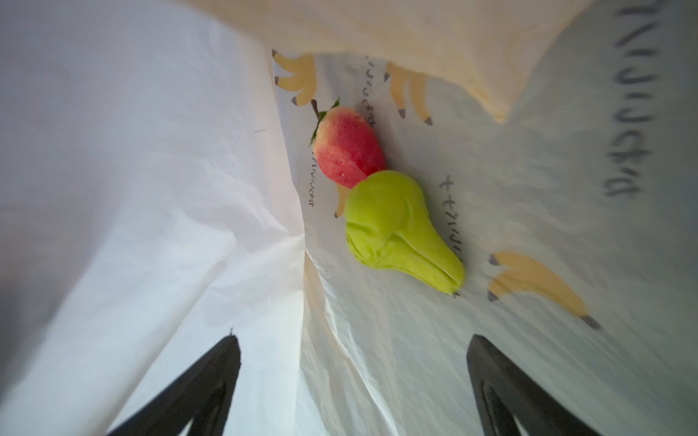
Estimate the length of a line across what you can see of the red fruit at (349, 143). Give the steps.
Actual size ≈ 5.0 cm
Endpoints: (317, 161), (373, 130)
Apparent size = √((373 − 317)² + (161 − 130)²) = 64 px
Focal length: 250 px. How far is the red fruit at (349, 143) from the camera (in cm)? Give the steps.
Distance from the camera = focal length × actual size / apparent size = 250 × 5.0 / 64 = 19.5 cm
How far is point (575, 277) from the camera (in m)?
0.12
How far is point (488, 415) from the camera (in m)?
0.08
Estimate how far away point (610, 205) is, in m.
0.10
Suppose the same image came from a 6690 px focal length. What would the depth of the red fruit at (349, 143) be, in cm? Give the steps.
Distance from the camera = focal length × actual size / apparent size = 6690 × 5.0 / 64 = 522.7 cm
